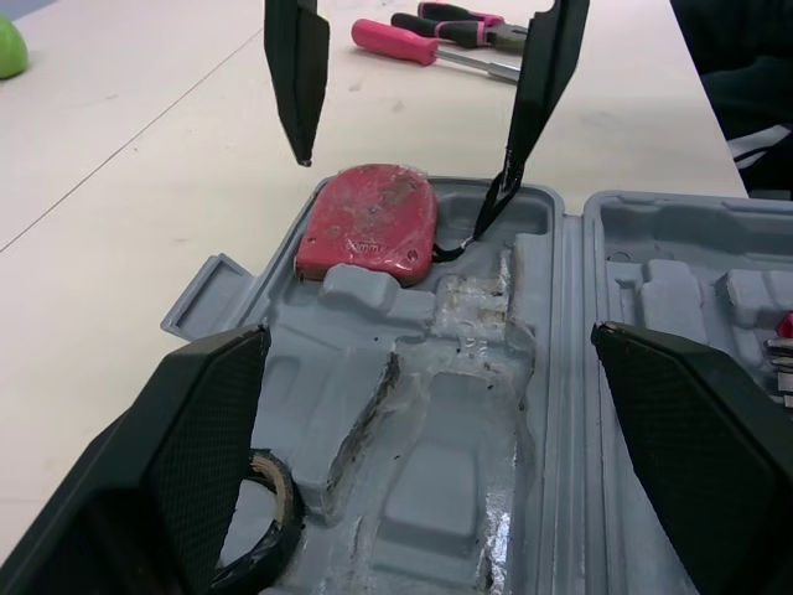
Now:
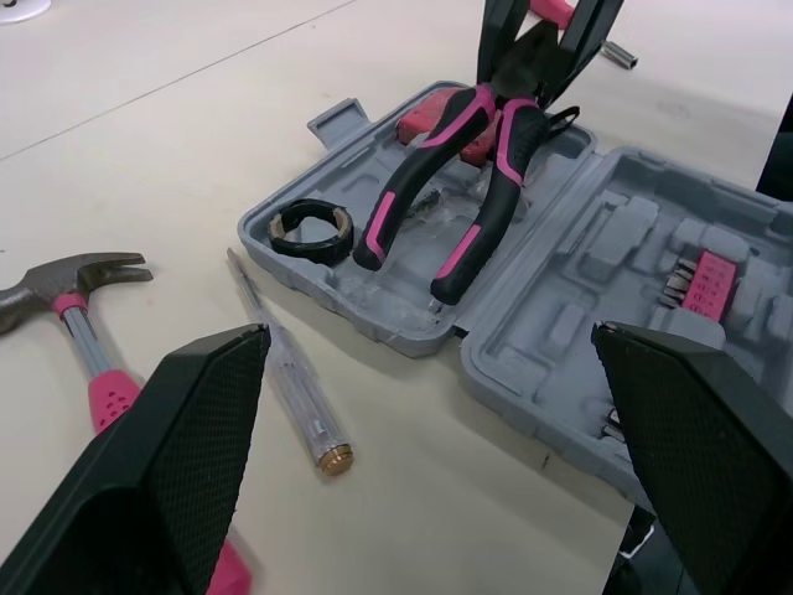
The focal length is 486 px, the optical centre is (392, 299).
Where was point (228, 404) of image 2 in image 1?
on the gripper
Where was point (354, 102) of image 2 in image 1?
[222, 259]
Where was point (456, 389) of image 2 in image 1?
out of view
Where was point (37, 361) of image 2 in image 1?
out of view
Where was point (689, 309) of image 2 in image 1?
out of view
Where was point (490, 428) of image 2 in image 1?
out of view
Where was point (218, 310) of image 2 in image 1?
out of view
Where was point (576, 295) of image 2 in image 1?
hidden
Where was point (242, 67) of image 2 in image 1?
[49, 244]
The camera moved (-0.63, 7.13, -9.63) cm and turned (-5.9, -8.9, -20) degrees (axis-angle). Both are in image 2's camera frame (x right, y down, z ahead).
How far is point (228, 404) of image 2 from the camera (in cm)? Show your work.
In image 1: it moves with the camera, so can't triangulate
Depth by eye: about 7.9 cm
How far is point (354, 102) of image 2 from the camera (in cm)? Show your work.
In image 1: (222, 259)
Lens distortion: small
With the camera's turn undone = (222, 259) rotated by (5.9, 8.9, 20) degrees = (331, 169)
Shift in y = 169 - 102 = 67 px
Pixels from centre = 169 - 299 = -130 px
Depth = (focal length * move down - pixels from centre * move ahead) / shift = (486 * 7.13 - (-130) * (-9.63)) / 67 = (3465.18 - 1251.9) / 67 = 2213.28 / 67 = 33.0 cm
